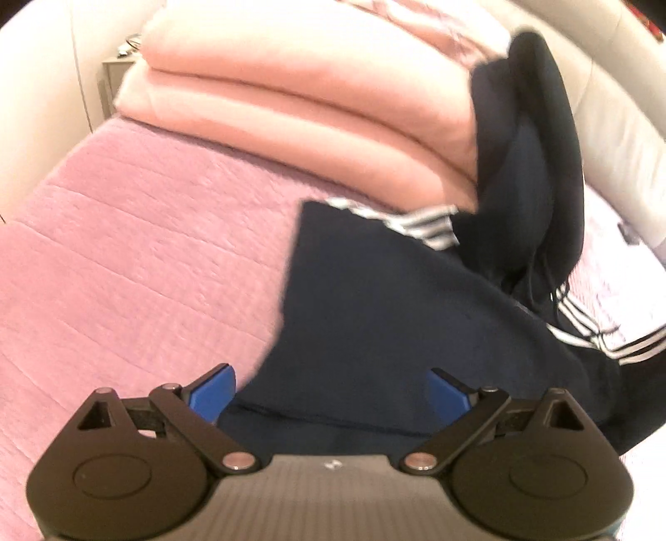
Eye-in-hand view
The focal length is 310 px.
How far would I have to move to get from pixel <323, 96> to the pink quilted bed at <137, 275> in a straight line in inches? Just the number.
9.9
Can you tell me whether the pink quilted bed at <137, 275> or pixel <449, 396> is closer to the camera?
pixel <449, 396>
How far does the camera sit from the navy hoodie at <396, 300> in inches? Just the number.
10.6
